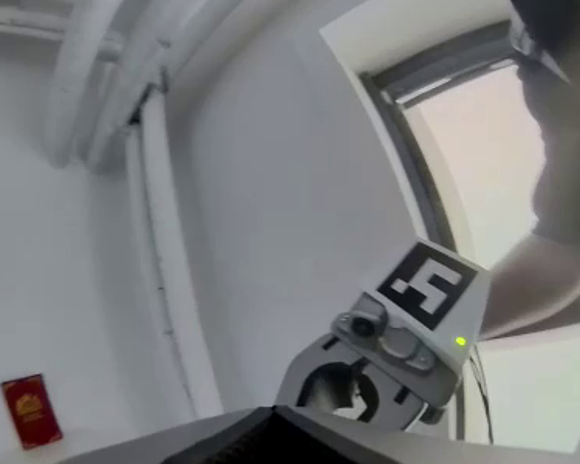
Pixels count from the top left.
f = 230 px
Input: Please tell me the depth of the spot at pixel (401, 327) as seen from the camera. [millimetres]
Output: Approximately 141 mm.
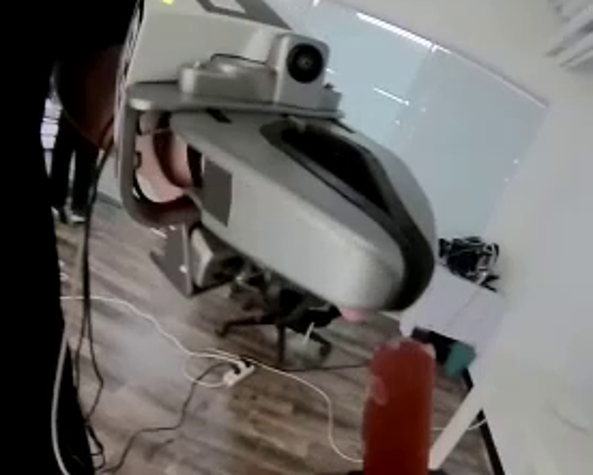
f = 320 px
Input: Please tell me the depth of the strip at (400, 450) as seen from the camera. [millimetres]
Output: Approximately 78 mm.
